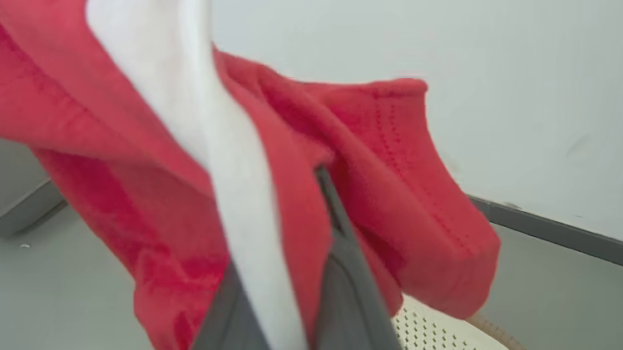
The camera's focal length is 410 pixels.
Is the spot at pixel <621, 17> nearer than 0.2 m to the camera or not?
no

From where this photo was taken, how far away is the spot at pixel <521, 2>, in meters? Digits only.
0.398

How far away does the spot at pixel <586, 78> sit from the point where this was shot, in meters? Digits only.
0.417

What's the camera depth reading for the spot at pixel <558, 6>, in meters? Digits only.
0.386

